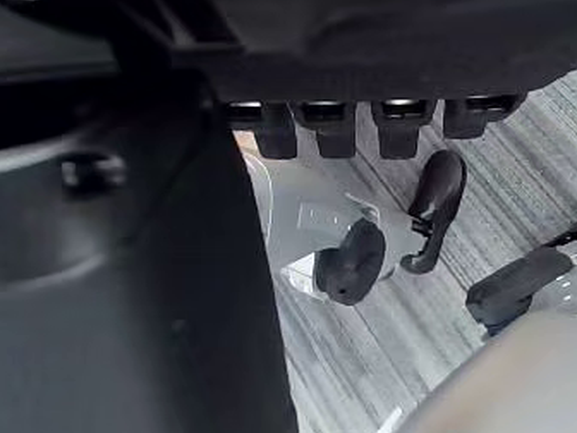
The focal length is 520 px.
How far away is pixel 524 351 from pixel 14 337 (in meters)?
0.189

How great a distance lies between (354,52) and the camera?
6.3 cm

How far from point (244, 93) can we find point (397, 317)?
2.571 feet

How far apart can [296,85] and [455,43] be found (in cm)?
2.4

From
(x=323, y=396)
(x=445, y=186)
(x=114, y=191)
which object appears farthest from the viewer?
(x=323, y=396)

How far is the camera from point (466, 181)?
28.70 inches

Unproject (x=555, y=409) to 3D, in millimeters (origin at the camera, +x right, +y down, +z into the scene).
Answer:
(92, 67, 170)

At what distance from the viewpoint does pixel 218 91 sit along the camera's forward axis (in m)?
0.074

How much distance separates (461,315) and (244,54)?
0.745 meters

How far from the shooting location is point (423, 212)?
2.344 feet

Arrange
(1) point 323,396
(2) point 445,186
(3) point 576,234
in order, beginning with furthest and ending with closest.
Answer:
(1) point 323,396
(2) point 445,186
(3) point 576,234

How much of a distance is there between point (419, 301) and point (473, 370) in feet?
2.043

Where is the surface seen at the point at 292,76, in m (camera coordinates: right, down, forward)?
(0.001, -0.019, 0.071)

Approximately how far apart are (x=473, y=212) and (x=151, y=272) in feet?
2.388

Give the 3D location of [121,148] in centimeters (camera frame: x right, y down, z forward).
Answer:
(-1.6, -0.7, 5.2)

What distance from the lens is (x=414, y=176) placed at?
0.789m

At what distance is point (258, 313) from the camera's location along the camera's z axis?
0.068 m

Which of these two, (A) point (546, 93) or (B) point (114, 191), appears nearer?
(B) point (114, 191)

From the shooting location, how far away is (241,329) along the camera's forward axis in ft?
0.212

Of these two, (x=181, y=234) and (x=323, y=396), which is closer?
(x=181, y=234)

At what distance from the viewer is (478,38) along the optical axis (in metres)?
0.060

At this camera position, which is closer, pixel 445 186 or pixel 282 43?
pixel 282 43

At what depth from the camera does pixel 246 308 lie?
66 millimetres
